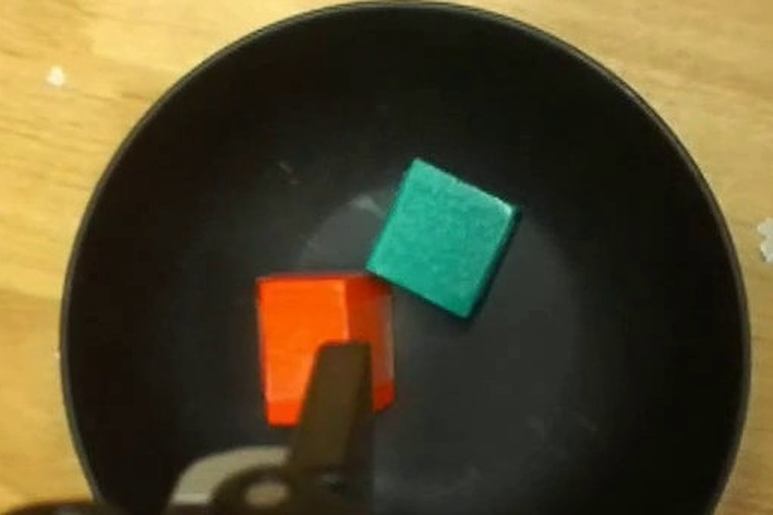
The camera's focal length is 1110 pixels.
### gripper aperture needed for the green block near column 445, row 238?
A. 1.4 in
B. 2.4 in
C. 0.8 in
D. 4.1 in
A.

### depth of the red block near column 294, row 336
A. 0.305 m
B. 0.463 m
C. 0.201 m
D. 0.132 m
A.

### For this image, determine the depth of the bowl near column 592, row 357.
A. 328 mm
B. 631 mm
A.

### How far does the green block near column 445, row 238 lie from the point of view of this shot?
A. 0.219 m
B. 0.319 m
B.

